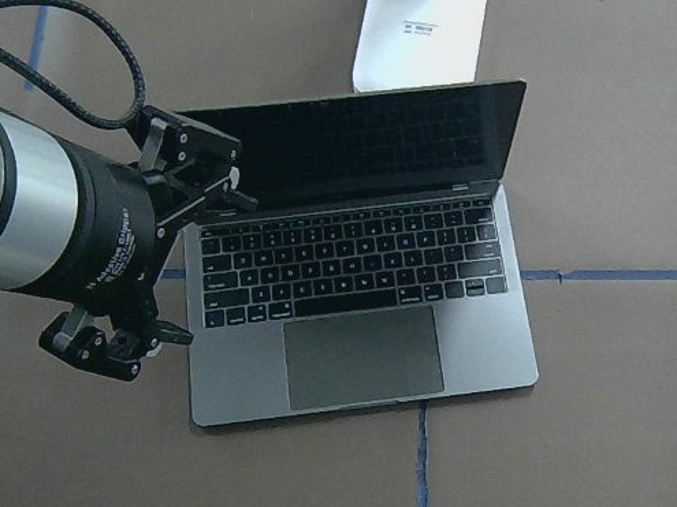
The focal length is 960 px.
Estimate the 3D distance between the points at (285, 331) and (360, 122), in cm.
21.5
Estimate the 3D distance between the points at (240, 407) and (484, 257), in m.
0.263
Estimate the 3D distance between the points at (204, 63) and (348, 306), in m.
0.321
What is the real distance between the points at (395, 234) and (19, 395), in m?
0.369
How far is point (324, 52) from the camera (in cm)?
98.4
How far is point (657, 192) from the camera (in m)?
0.932
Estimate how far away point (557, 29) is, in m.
0.998
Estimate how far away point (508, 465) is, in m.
0.833
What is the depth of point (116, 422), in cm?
84.7
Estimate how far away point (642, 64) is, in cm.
98.2
